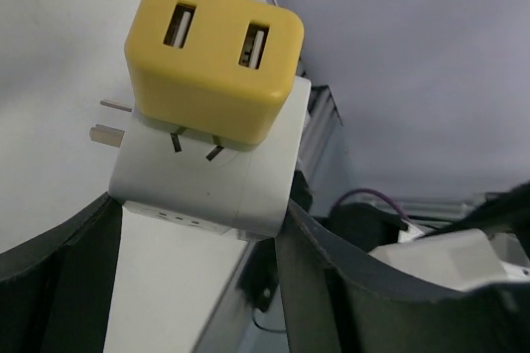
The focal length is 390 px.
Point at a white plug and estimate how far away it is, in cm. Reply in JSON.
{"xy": [175, 175], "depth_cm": 12.6}
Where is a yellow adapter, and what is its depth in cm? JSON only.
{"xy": [212, 55], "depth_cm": 8.9}
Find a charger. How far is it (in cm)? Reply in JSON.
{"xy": [208, 144], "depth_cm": 12.8}
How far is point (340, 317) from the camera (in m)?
0.068
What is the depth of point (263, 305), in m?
0.487
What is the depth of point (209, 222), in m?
0.129
